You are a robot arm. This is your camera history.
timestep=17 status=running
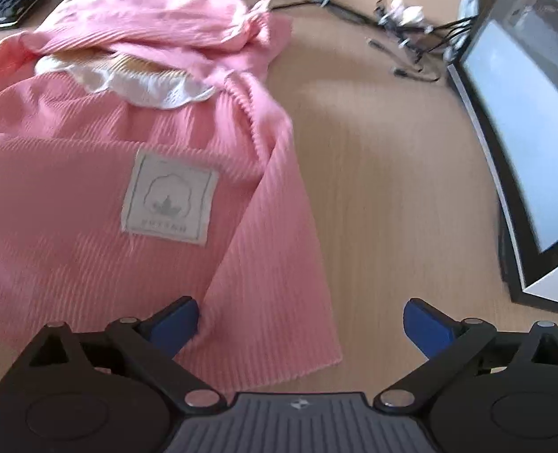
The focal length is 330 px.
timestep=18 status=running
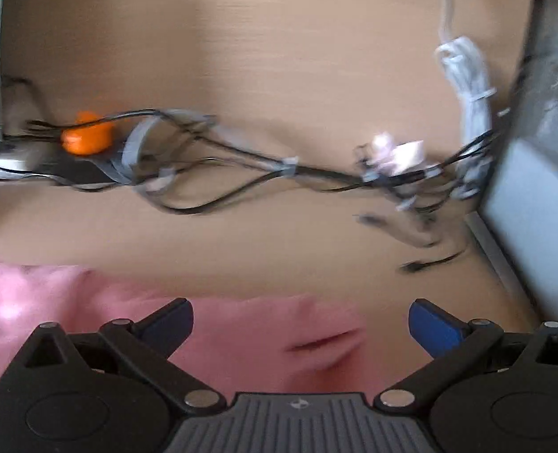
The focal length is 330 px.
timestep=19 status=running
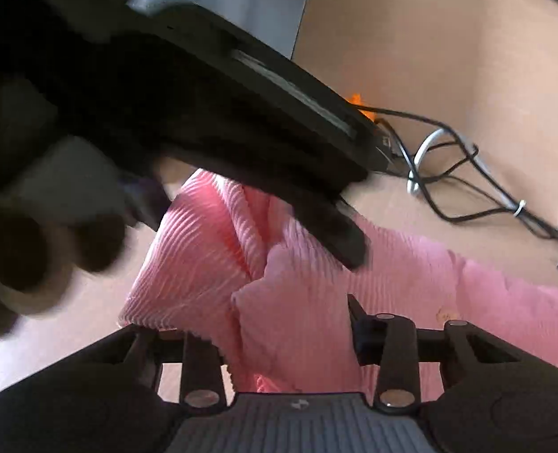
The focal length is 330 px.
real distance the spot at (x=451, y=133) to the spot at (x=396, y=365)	32.0 centimetres
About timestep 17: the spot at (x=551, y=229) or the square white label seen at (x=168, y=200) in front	The square white label seen at (x=168, y=200)
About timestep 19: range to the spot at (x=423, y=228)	31.6 centimetres
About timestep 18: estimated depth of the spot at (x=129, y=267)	25.6 centimetres
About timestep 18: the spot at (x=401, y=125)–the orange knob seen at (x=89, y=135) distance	35.4 centimetres
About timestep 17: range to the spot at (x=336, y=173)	23.8 centimetres
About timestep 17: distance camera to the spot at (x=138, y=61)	21.9 centimetres
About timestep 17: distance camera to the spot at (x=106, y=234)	14.0 centimetres
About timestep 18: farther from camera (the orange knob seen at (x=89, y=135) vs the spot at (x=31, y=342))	The orange knob seen at (x=89, y=135)
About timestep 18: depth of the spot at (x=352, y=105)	33.5 centimetres
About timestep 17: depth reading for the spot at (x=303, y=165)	23.5 centimetres
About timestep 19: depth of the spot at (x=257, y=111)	8.4 centimetres
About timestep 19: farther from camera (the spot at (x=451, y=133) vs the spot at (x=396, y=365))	The spot at (x=451, y=133)
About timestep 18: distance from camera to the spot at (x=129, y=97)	34.8 centimetres
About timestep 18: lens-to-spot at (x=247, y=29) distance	29.7 centimetres
